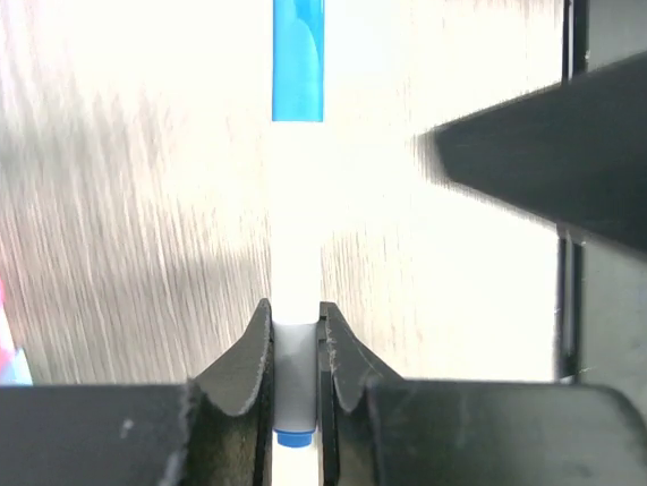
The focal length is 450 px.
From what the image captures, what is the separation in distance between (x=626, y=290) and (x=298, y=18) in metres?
0.39

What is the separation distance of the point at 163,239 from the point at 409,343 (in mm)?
174

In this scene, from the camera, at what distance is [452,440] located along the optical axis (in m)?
0.03

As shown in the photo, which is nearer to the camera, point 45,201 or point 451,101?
point 45,201

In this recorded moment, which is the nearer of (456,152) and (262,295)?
(456,152)

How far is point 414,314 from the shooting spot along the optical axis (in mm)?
301

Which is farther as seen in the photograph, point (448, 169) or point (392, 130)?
point (392, 130)

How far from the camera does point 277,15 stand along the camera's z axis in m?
0.10

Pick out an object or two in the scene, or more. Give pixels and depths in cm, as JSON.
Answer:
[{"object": "blue-capped pen", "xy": [296, 207], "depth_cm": 11.2}]

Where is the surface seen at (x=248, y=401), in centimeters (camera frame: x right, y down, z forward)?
(-1.1, 2.4, 6.7)

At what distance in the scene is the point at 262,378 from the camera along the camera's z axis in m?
0.08

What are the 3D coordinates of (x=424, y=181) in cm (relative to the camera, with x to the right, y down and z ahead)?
(6.5, -3.9, 29.0)

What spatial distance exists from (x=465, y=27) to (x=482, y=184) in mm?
219

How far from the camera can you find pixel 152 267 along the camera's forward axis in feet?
0.77

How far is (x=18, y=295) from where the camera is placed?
21.2 cm

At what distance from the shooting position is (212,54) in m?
0.23

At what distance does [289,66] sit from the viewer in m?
0.11

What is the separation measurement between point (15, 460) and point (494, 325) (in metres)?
0.34
